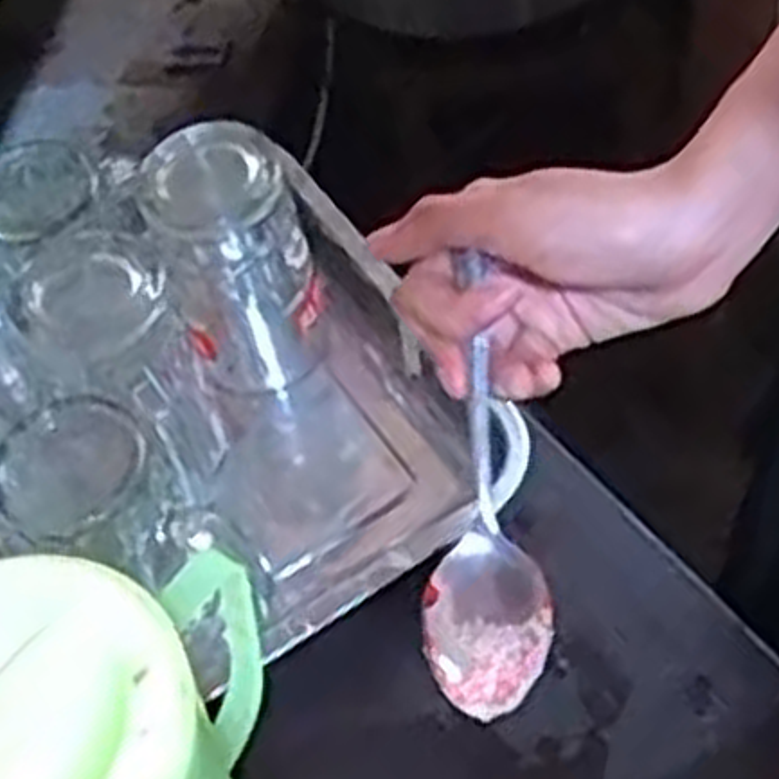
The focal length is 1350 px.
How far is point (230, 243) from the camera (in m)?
0.618
